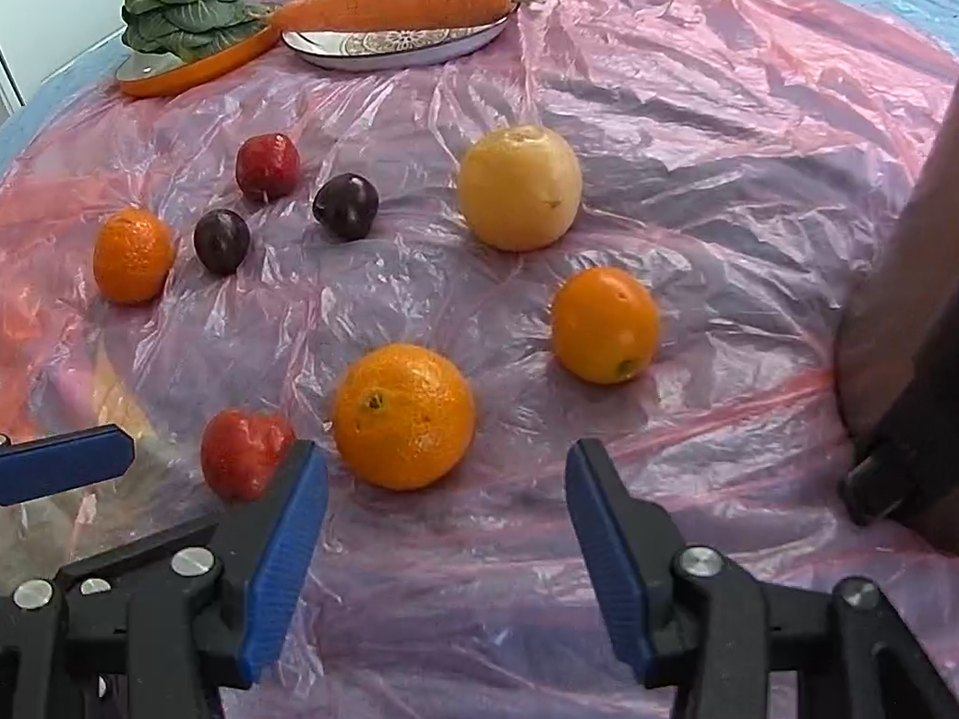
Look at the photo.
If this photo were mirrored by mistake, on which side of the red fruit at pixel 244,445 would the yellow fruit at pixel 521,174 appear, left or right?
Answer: Left.
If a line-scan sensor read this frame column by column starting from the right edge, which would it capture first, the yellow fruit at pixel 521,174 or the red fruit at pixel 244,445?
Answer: The yellow fruit.
